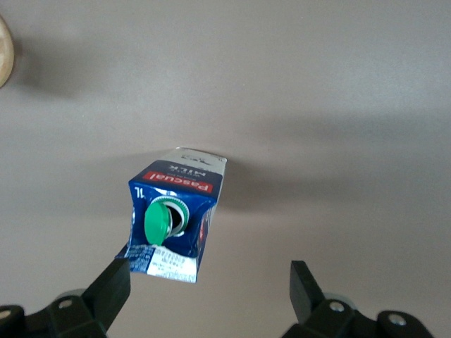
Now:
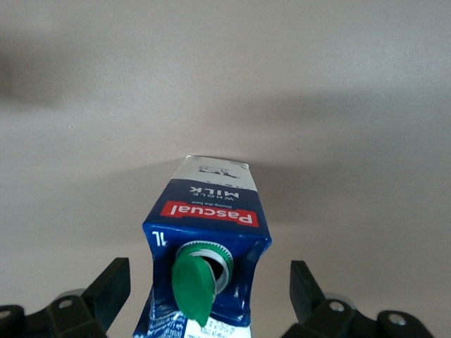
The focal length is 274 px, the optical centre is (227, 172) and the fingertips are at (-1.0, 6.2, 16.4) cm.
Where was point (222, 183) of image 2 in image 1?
[195, 166]
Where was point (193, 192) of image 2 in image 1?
[171, 169]
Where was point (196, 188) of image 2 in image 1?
[174, 166]
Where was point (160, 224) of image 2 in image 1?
[140, 183]
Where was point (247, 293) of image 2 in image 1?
[197, 236]
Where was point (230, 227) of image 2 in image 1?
[189, 190]
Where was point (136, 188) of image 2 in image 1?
[132, 170]
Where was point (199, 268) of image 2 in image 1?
[162, 211]
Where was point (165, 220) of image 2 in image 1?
[145, 181]
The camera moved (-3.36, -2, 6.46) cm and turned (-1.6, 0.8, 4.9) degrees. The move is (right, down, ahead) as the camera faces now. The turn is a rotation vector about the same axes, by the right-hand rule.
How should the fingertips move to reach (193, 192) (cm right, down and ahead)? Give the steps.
Match in image 1: (171, 169)
Lens distortion: small
Without the rotation = (171, 169) rotated by (1.6, -0.8, -4.9) degrees = (167, 166)
Disparity in x = 167 - 193 = -26 px
Pixels from centre = 167 - 227 = -60 px
Depth = (focal length * move right - pixels from centre * move ahead) / disparity = (274 * (-3.36) - (-60) * 6.46) / (-26) = (-920.64 - (-387.6)) / (-26) = -533.04 / (-26) = 20.5 cm
Right of the camera = (x - centre x) * depth / focal length = (193 - 227) * 20.5 / 274 = -2.5 cm
Down from the camera = (y - centre y) * depth / focal length = (192 - 172) * 20.5 / 274 = 1.5 cm
Offset = (right, down, depth) - fingertips = (-2.5, 1.5, 20.5) - (-1.0, 6.2, 16.4) = (-1.5, -4.7, 4.1) cm
Would closing now pinch that exact spot? no
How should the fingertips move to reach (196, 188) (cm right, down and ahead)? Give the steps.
Match in image 1: (174, 166)
Lens distortion: small
Without the rotation = (174, 166) rotated by (1.6, -0.8, -4.9) degrees = (169, 163)
Disparity in x = 169 - 196 = -27 px
Pixels from centre = 169 - 227 = -58 px
Depth = (focal length * move right - pixels from centre * move ahead) / disparity = (274 * (-3.36) - (-58) * 6.46) / (-27) = (-920.64 - (-374.68)) / (-27) = -545.96 / (-27) = 20.2 cm
Right of the camera = (x - centre x) * depth / focal length = (196 - 227) * 20.2 / 274 = -2.3 cm
Down from the camera = (y - centre y) * depth / focal length = (188 - 172) * 20.2 / 274 = 1.2 cm
Offset = (right, down, depth) - fingertips = (-2.3, 1.2, 20.2) - (-1.0, 6.2, 16.4) = (-1.3, -5.0, 3.8) cm
Would closing now pinch that exact spot? no
